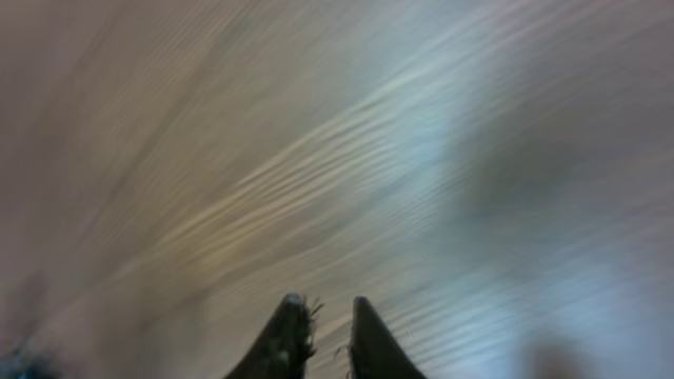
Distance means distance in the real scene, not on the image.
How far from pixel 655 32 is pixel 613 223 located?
123mm

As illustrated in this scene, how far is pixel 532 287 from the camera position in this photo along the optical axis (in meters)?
0.263

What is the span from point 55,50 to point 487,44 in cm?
44.3

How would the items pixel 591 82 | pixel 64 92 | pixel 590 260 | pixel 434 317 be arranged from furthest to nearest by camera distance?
1. pixel 64 92
2. pixel 434 317
3. pixel 590 260
4. pixel 591 82

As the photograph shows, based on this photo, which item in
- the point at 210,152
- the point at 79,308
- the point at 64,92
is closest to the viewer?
the point at 210,152

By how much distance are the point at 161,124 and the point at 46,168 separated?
20.8 centimetres

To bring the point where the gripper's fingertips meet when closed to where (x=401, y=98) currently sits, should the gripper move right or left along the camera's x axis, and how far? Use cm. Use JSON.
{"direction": "right", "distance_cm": 5.2}

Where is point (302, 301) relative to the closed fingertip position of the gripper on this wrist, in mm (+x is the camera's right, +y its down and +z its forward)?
(-31, 79, 246)

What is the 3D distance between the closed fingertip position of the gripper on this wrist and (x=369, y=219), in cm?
20.4

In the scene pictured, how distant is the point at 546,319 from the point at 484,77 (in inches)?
7.56

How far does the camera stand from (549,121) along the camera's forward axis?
0.767ft

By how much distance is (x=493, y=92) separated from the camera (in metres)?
0.241

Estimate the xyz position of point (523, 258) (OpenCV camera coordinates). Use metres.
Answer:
(0.145, 0.054, 0.260)

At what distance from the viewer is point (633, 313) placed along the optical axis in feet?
0.798

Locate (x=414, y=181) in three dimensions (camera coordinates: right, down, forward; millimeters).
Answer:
(65, -5, 275)

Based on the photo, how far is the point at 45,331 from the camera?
52.0 cm

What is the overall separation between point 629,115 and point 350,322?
27.1cm

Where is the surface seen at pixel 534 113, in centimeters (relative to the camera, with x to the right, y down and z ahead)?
(13.9, -5.2, 23.5)

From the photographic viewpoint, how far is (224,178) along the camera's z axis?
0.338 metres

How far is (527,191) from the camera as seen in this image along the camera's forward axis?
0.249m

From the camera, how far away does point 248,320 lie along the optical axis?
372mm

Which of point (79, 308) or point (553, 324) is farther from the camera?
point (79, 308)

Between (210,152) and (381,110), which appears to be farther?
(210,152)

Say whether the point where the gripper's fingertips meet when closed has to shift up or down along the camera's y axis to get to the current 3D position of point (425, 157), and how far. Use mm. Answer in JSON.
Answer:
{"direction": "up", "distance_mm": 59}

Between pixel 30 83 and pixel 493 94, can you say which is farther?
pixel 30 83

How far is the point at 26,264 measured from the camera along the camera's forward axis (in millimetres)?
495
